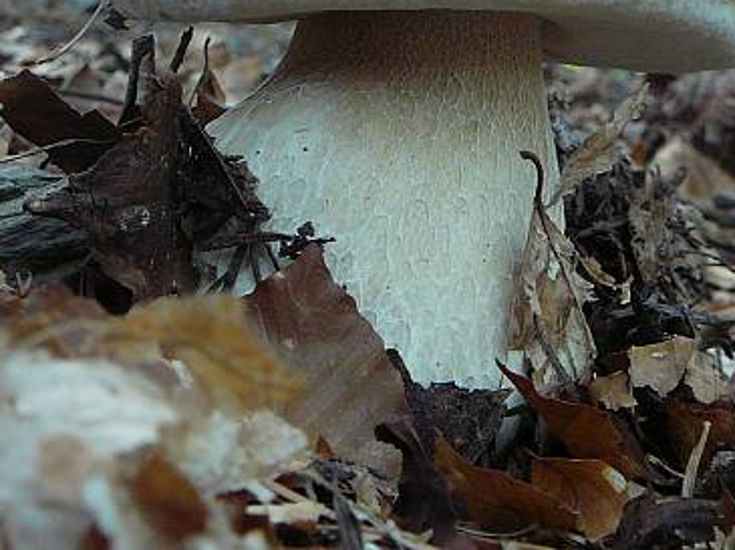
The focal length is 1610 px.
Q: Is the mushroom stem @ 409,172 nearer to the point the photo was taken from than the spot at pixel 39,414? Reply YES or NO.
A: NO.
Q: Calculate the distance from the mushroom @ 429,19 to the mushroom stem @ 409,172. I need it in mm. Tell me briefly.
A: Roughly 34 mm in a straight line.
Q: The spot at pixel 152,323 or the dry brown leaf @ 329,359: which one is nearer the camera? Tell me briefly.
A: The spot at pixel 152,323, by the look of it.
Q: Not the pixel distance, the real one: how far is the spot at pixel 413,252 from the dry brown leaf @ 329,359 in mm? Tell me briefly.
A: Around 39 mm, point to point.
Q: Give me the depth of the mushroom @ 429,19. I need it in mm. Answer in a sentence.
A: I'd say 358 mm.
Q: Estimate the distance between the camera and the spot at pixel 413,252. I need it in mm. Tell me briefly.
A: 348 mm or so.
